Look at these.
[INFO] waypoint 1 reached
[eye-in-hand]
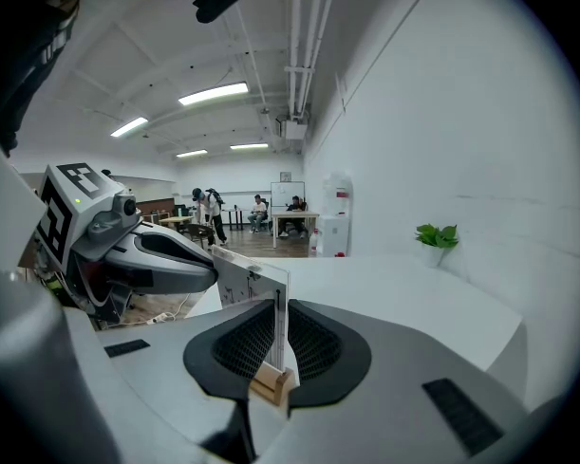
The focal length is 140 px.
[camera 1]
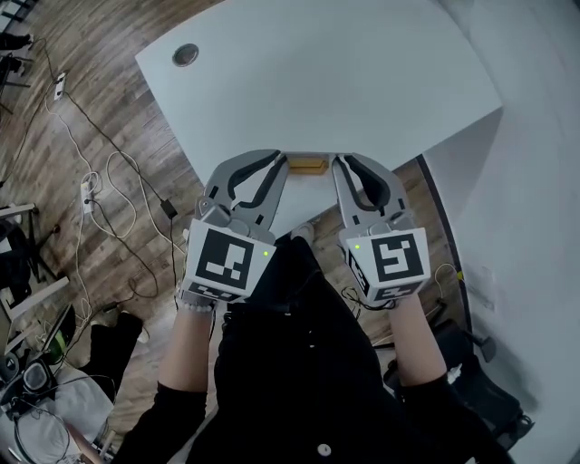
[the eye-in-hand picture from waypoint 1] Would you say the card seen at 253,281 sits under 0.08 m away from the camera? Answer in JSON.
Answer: {"result": false}
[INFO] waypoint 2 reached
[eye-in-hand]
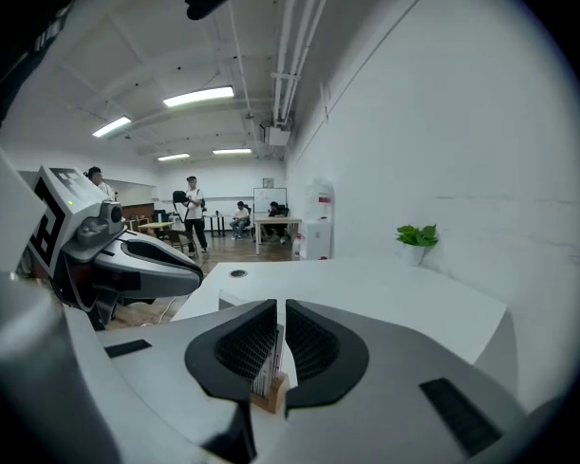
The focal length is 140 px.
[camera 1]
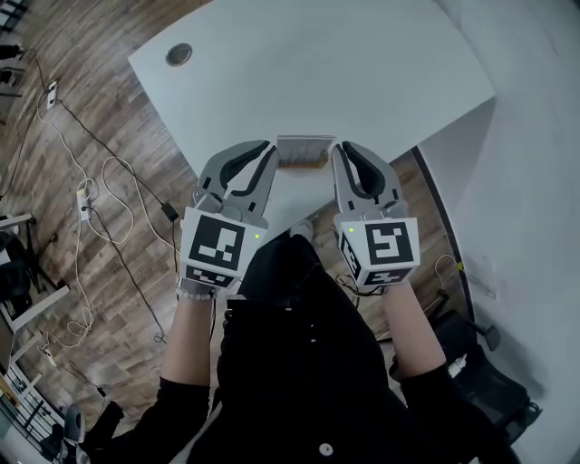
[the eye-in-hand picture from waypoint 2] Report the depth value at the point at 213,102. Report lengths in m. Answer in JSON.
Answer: {"result_m": 1.95}
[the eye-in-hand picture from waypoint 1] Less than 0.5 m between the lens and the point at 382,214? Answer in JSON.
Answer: {"result": false}
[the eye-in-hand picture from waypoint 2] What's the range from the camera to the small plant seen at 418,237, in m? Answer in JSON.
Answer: {"result_m": 0.46}
